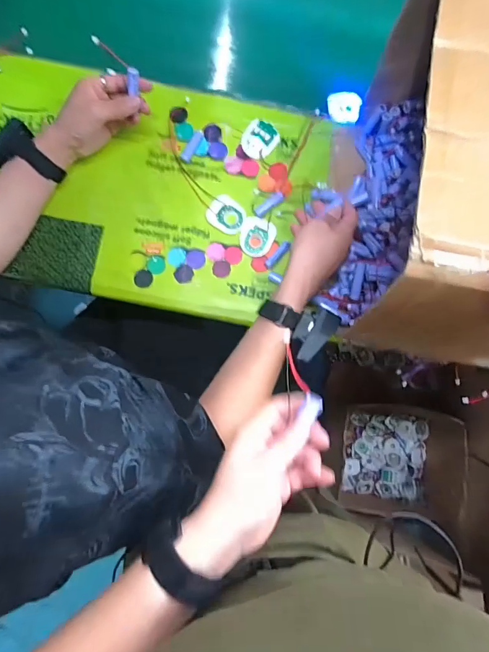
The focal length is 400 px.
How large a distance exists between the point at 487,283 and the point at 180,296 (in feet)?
1.372

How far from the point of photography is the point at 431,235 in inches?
11.72

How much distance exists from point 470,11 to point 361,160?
291mm

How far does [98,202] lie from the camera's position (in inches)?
24.29

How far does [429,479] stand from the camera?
1.205 meters

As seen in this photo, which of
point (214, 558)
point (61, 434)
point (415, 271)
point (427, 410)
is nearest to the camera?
point (61, 434)

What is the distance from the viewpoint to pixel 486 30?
1.069ft

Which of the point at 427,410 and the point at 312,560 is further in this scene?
the point at 427,410

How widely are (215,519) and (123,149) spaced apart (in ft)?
1.846

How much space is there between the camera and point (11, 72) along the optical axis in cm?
63.2

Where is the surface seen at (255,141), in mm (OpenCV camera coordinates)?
(17, -283, 626)

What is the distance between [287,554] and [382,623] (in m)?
0.157

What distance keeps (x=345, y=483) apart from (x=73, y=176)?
45.18 inches

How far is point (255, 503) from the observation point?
270 mm

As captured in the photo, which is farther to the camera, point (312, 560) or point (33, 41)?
point (33, 41)

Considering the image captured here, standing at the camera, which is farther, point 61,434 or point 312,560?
point 312,560

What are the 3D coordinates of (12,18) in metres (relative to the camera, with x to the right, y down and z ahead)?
(-0.356, -0.470, 0.642)

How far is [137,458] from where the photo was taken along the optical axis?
10.31 inches

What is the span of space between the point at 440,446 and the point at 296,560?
104.9 centimetres

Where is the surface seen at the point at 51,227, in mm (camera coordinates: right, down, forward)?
(-291, -147, 613)

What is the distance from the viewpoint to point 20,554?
219 mm

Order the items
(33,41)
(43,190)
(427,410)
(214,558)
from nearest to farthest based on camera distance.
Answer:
(214,558) → (43,190) → (33,41) → (427,410)

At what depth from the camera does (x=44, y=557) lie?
234 millimetres
